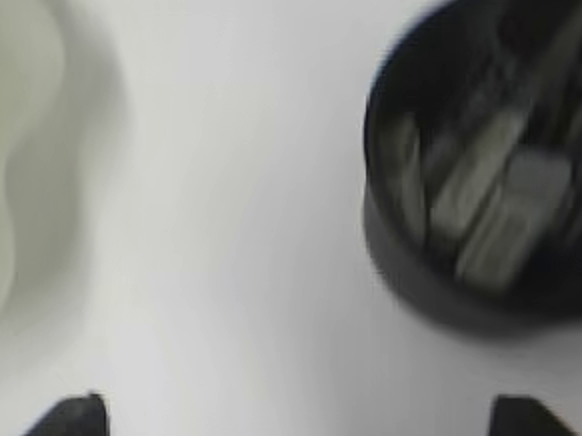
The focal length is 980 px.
Judge whether the spot at pixel [21, 107] lies more than 0.14 metres away from the camera.
Yes.
How far off is the spot at pixel [67, 203] from whoever took this picture? Report lengths in meters.
Estimated at 0.306 metres.
Can you measure the spot at pixel [305, 423] to the spot at pixel [3, 119]? Report lengths in meters.
approx 0.123 metres
